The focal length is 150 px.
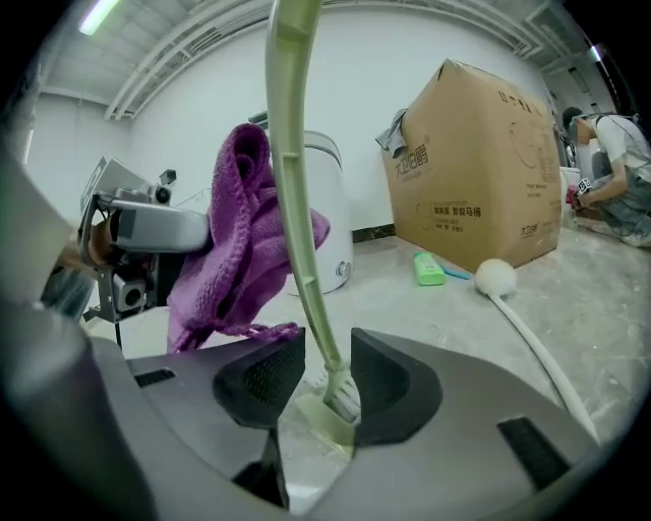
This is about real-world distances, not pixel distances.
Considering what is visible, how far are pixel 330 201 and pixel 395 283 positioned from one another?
0.316 m

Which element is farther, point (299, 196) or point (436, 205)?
point (436, 205)

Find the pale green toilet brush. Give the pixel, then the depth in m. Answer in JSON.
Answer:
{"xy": [300, 203], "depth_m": 0.077}

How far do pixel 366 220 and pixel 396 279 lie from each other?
0.684 meters

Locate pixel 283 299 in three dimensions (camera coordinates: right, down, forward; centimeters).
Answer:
(-14.9, 14.3, 51.0)

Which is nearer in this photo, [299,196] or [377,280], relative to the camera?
[299,196]

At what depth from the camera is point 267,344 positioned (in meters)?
0.075

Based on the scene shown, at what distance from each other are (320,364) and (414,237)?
0.767 m

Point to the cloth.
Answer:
[239,244]

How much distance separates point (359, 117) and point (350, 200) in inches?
24.21

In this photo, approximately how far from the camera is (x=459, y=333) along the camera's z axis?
21.9 centimetres

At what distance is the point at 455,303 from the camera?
0.293m

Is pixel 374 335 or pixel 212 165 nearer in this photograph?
pixel 374 335

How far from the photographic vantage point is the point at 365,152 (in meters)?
0.918

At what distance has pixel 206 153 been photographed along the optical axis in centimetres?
98.4

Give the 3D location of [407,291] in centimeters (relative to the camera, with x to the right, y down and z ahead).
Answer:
(22.5, 9.3, 39.5)

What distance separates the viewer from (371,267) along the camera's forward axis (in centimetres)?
62.3

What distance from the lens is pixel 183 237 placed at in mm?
69

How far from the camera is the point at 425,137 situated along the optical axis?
42.1 cm
